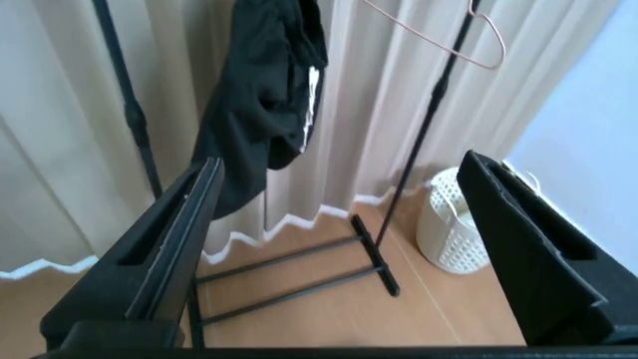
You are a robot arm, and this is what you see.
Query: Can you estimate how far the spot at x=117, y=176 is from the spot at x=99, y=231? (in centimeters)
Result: 27.5 centimeters or so.
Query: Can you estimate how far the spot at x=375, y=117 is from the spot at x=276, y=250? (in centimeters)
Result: 70.1 centimeters or so.
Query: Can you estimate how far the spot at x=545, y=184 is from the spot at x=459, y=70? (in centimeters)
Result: 92.2 centimeters or so.
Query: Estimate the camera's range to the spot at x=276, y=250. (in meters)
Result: Roughly 1.425 meters from the viewpoint.
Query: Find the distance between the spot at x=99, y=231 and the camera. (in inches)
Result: The spot at x=99, y=231 sits about 44.2 inches away.
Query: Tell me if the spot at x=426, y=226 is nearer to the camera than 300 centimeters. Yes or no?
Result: Yes
